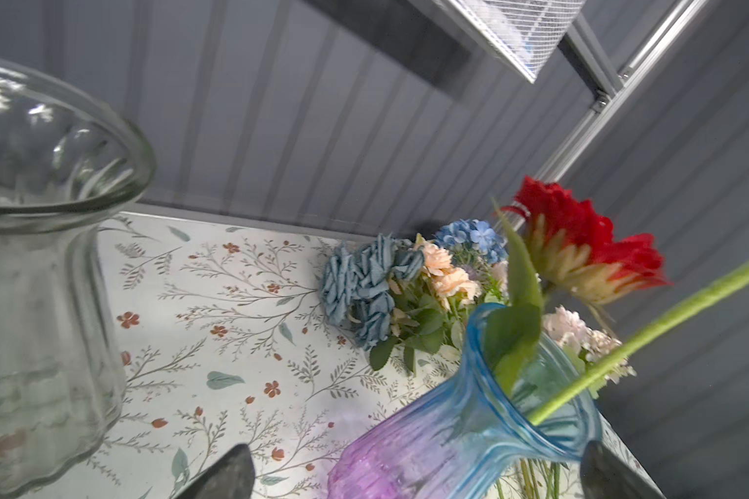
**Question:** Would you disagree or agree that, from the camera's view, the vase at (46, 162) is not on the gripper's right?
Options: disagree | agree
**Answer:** agree

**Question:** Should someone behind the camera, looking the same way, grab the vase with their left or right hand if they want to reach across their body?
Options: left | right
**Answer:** right

